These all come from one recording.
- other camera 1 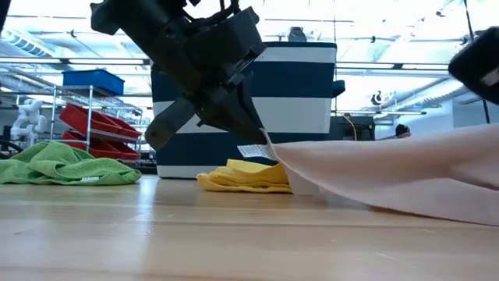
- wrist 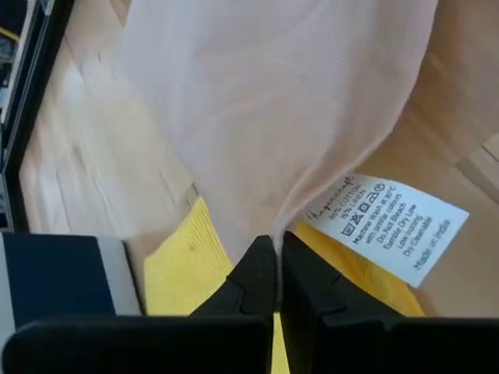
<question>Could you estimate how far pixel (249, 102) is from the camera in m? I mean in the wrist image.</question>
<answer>around 0.176 m</answer>
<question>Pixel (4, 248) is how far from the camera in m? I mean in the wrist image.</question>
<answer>around 0.220 m</answer>
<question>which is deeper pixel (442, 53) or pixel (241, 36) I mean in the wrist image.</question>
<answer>pixel (241, 36)</answer>
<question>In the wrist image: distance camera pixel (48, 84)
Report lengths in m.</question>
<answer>around 0.469 m</answer>
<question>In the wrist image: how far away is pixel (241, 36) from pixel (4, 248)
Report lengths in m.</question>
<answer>around 0.205 m</answer>
